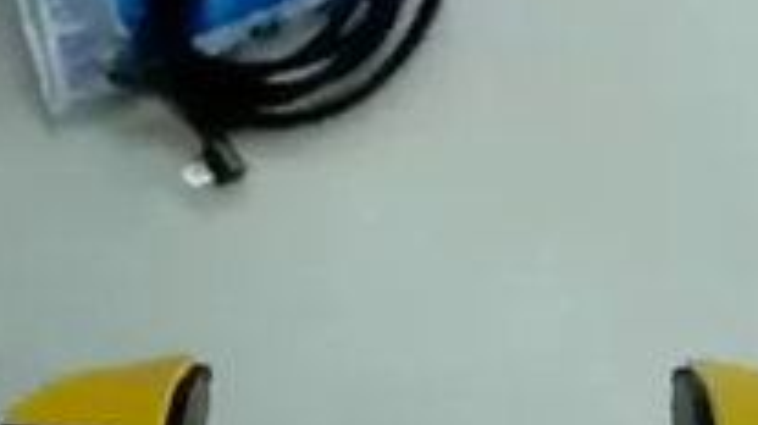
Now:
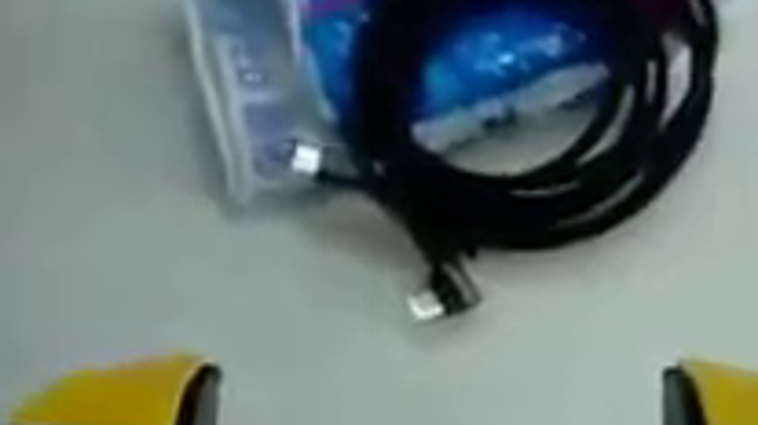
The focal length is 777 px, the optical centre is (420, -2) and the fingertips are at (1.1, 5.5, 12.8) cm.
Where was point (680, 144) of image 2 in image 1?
[416, 33]
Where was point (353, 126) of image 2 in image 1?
[143, 42]
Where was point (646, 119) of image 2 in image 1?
[386, 14]
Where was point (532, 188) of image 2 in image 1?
[284, 74]
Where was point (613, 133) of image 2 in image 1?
[351, 24]
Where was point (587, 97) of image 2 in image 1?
out of view
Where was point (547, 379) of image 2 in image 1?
[311, 240]
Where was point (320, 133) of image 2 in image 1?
[117, 51]
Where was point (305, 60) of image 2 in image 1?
out of view
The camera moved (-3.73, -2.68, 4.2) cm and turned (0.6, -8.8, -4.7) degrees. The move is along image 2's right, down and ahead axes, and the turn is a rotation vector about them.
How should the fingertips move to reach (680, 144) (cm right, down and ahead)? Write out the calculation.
Same point in image 1: (416, 33)
Lens distortion: too large to triangulate
Estimated depth ≈ 20.5 cm
Right of the camera ≈ 7.3 cm
Down from the camera ≈ 4.1 cm
From the fingertips = (right, down, depth) - fingertips = (7.3, 4.1, 20.5) - (1.1, 5.5, 12.8) = (6.2, -1.4, 7.7) cm
Between the fingers? no
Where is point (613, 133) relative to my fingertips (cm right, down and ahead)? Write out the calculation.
Same point in image 1: (351, 24)
Lens distortion: small
With the camera's turn undone = (351, 24) rotated by (-0.6, 8.8, 4.7) degrees = (468, 31)
Shift in x = 468 - 613 = -145 px
Pixels from centre = 468 - 420 = 48 px
Depth = (focal length * move right - pixels from centre * move ahead) / shift = (777 * (-3.73) - 48 * 4.2) / (-145) = (-2898.21 - 201.6) / (-145) = -3099.81 / (-145) = 21.4 cm
Right of the camera ≈ 5.5 cm
Down from the camera ≈ 3.8 cm
From the fingertips = (right, down, depth) - fingertips = (5.5, 3.8, 21.4) - (1.1, 5.5, 12.8) = (4.4, -1.7, 8.6) cm
Between the fingers? no
